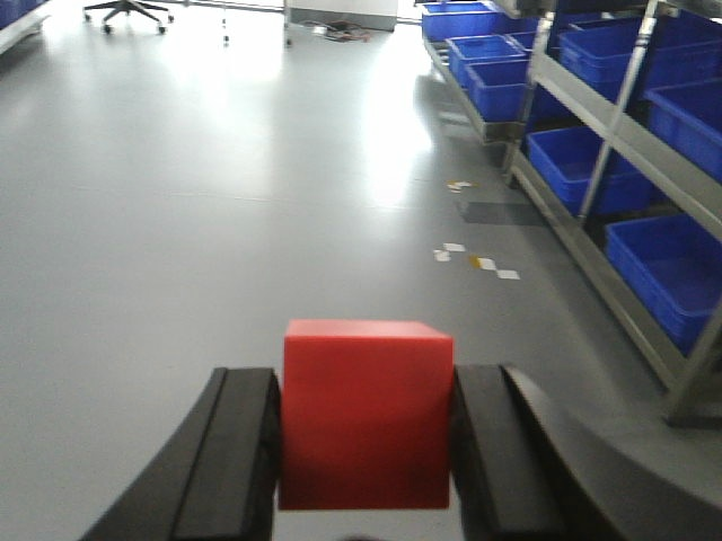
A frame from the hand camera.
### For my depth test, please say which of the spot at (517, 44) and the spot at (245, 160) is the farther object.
the spot at (517, 44)

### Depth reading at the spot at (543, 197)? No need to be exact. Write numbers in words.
two hundred ten centimetres

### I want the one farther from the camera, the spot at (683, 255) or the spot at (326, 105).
the spot at (326, 105)

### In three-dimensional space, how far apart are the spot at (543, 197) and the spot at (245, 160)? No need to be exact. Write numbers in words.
one hundred twenty-five centimetres

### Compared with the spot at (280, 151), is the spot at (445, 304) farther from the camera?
nope

